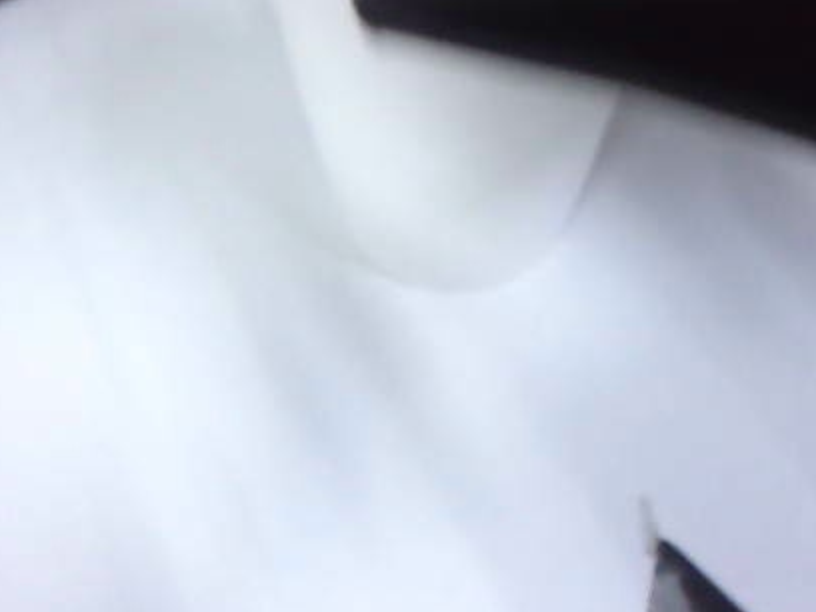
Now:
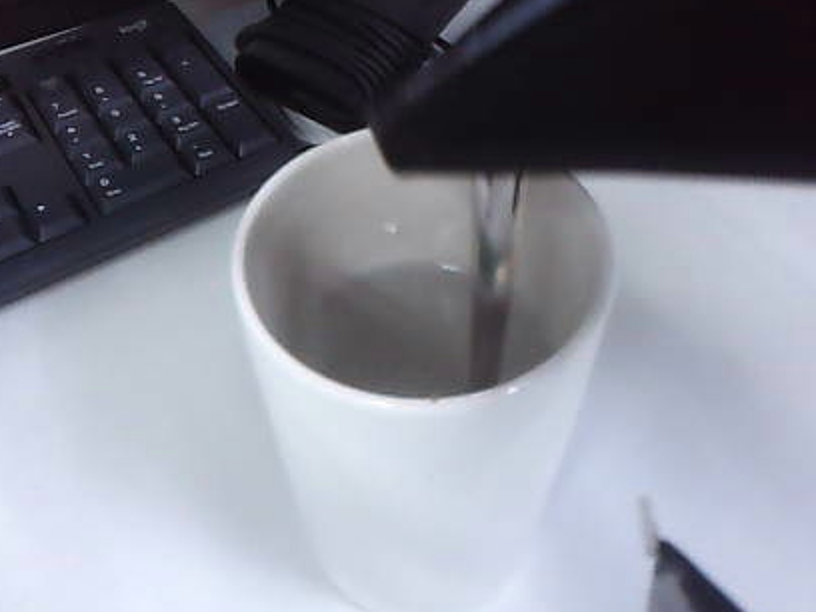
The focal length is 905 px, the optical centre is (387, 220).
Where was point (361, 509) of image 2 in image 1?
[392, 152]
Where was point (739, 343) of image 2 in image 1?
out of view
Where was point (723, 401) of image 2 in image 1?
hidden
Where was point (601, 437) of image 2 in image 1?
[655, 123]
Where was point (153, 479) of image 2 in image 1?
[174, 165]
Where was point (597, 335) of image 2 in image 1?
out of view
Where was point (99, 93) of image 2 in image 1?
out of view
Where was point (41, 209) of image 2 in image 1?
out of view
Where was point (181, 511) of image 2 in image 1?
[205, 195]
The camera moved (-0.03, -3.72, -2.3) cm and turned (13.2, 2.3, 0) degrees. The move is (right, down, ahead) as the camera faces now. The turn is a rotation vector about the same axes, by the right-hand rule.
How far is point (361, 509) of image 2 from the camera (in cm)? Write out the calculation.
In image 1: (392, 152)
Lens distortion: small
With the camera's turn undone = (392, 152) rotated by (-13.2, -2.3, 0) degrees = (355, 362)
Disparity in y = 362 - 509 = -147 px
Pixels from centre = 362 - 220 = 142 px
Depth = (focal length · move down - pixels from centre · move ahead) / disparity = (905 · (-3.72) - 142 · (-2.3)) / (-147) = (-3366.6 - (-326.6)) / (-147) = -3040 / (-147) = 20.7 cm
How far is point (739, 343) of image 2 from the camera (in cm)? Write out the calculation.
In image 1: out of view, so can't triangulate
Depth by eye ≈ 33.0 cm
